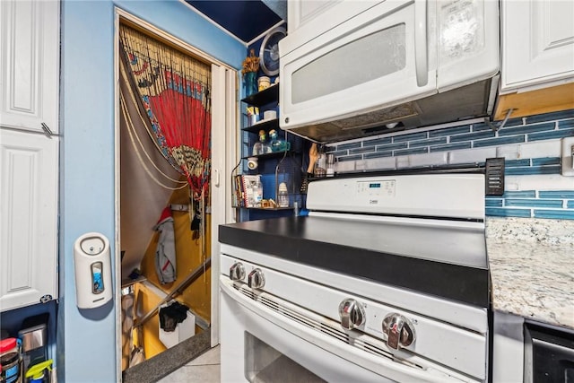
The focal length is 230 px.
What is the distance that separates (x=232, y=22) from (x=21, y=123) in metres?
1.37

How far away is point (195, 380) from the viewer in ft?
4.36

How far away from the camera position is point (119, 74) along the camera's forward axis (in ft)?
4.44

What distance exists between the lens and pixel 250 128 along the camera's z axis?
1726mm

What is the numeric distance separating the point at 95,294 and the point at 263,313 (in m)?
0.90

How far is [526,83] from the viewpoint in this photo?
2.09ft

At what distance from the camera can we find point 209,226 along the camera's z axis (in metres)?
2.06

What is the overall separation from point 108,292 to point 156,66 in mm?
1343

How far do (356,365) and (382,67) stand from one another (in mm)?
947

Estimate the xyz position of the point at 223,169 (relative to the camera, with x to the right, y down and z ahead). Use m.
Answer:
(-0.47, -0.17, 1.72)

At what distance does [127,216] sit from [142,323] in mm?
1189

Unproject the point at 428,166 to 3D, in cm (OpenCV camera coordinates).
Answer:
(67, -12, 109)

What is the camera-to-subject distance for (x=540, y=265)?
0.53m

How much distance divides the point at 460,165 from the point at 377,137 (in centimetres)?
41

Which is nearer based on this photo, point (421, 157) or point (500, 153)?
point (500, 153)

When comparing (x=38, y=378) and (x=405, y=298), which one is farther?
(x=38, y=378)

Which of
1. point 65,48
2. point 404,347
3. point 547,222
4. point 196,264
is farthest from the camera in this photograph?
point 196,264

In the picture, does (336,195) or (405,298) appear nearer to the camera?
(405,298)

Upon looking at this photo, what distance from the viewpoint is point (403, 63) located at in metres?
0.82

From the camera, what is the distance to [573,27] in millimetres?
584

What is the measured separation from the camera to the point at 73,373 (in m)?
1.05

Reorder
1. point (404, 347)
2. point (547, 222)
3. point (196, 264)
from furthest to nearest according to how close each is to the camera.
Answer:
point (196, 264)
point (547, 222)
point (404, 347)

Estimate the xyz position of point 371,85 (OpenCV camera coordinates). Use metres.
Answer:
(0.32, -0.41, 0.89)
